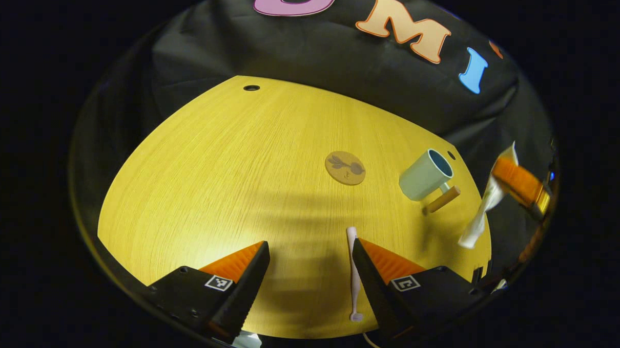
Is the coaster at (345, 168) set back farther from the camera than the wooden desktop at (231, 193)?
yep

